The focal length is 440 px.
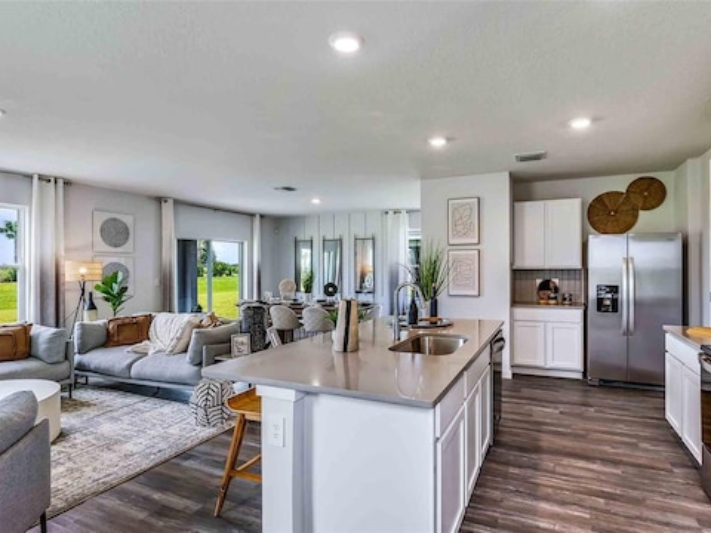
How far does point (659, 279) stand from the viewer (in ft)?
14.8

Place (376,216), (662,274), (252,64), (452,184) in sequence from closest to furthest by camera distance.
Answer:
(252,64) → (662,274) → (452,184) → (376,216)

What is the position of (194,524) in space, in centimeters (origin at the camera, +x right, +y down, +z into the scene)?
(-84, 136, 235)

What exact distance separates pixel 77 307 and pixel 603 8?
6.70m

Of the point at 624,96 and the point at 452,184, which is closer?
the point at 624,96

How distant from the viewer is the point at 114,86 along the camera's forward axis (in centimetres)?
280

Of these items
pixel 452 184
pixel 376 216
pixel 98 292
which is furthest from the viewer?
pixel 376 216

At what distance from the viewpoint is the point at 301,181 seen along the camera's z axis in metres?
5.79

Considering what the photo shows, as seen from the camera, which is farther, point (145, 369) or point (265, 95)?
point (145, 369)

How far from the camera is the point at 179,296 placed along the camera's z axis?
8023 mm

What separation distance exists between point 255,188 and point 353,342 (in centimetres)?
434

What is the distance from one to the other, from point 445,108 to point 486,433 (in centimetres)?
229

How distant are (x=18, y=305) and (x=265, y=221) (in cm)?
498

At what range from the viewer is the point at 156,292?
730 cm

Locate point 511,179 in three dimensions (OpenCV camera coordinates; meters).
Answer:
(1.96, -1.08, 5.32)

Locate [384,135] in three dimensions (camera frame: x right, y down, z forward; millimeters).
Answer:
(258, -1132, 3751)

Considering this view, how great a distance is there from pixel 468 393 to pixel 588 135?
2620 millimetres

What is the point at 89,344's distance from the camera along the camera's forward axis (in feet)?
16.8

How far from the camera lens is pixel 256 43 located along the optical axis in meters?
2.23

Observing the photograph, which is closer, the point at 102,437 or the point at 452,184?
the point at 102,437

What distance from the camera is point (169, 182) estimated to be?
5987 millimetres

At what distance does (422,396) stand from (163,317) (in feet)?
14.0

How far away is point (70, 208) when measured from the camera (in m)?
6.07
